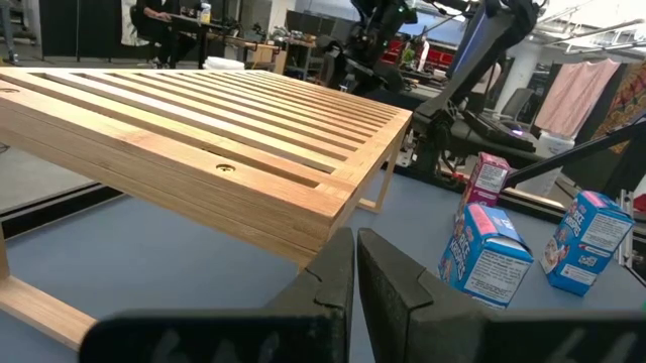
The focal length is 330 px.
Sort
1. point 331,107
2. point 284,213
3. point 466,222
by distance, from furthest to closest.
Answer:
point 331,107
point 466,222
point 284,213

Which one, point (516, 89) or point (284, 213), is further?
point (516, 89)

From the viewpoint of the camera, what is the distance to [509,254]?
243mm

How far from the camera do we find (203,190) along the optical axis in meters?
0.142

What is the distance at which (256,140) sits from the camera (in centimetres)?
19.0

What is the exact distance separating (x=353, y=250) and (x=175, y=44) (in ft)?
14.528

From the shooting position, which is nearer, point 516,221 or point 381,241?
point 381,241

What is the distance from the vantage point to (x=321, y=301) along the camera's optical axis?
0.060 meters

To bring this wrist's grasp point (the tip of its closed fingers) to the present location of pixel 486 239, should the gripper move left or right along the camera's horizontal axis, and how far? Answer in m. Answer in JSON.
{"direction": "right", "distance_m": 0.112}

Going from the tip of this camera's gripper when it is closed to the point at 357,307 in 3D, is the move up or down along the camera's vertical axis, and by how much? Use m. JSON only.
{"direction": "down", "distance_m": 0.102}

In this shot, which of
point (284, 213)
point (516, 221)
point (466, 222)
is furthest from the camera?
point (516, 221)

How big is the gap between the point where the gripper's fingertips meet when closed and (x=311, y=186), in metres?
0.052

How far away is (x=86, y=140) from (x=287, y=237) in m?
0.109

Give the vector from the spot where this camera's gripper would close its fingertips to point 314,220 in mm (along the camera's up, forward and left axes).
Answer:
(5, 19, 15)

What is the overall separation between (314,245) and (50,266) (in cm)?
29.2

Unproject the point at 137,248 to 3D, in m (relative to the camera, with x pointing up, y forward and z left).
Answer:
(-0.066, 0.335, 0.194)

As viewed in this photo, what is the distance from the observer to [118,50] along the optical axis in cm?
418.4

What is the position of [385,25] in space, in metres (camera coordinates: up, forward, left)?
(0.277, 0.567, -0.103)

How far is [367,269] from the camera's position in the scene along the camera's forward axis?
8.5cm

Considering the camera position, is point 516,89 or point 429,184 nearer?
point 429,184

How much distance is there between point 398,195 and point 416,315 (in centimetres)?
58.0

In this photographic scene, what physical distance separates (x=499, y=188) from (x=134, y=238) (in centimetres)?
49.3

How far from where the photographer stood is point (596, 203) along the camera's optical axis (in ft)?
1.344

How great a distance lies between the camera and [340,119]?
302mm

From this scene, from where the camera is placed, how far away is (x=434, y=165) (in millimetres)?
719

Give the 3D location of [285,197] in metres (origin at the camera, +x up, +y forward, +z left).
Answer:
(-0.005, 0.134, 0.017)

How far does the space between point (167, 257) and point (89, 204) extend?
139mm
